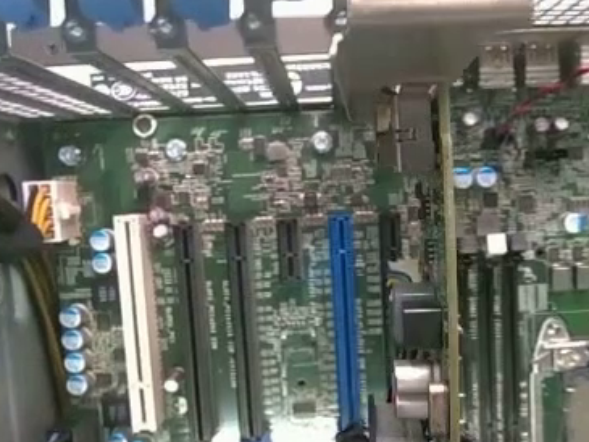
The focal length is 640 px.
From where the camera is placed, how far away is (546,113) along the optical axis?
0.25 metres

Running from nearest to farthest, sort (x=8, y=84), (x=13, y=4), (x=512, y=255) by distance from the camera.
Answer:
(x=13, y=4) < (x=8, y=84) < (x=512, y=255)

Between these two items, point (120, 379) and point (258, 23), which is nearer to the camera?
point (258, 23)

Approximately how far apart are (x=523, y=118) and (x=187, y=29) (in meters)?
0.15

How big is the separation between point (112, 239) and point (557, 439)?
0.20 m

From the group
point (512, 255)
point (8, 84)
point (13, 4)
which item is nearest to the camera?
point (13, 4)

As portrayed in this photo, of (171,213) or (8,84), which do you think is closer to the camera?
(8,84)

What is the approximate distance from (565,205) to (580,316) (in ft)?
0.16

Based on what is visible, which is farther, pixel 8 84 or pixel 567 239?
pixel 567 239

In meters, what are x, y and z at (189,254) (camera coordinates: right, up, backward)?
(-0.040, -0.013, -0.254)

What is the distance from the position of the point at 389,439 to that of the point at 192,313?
0.14m

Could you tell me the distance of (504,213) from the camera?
25.5 centimetres

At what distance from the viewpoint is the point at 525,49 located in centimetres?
23.5

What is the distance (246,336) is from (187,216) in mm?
53

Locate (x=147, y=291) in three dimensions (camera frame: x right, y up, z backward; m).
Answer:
(-0.057, -0.028, -0.257)

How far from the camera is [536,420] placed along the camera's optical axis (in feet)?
0.84

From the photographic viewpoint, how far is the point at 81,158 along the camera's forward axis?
26.4 cm

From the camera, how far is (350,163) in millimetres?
258

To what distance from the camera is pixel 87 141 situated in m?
0.26

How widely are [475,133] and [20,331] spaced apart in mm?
192

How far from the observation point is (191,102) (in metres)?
0.24

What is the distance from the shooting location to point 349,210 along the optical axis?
259 millimetres

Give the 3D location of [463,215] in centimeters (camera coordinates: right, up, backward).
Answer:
(6.9, 0.2, -25.5)
